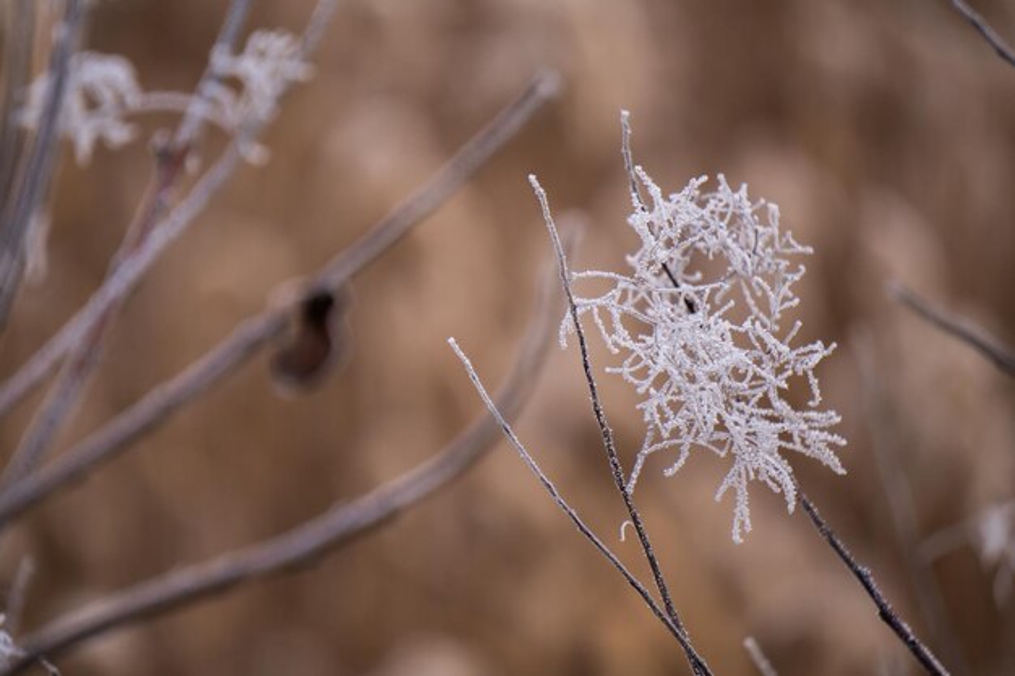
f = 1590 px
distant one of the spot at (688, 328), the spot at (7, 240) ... the spot at (7, 240)
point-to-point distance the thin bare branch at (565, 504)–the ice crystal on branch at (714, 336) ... 1.3 inches
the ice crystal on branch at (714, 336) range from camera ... 9.2 inches
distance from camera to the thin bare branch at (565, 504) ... 8.8 inches
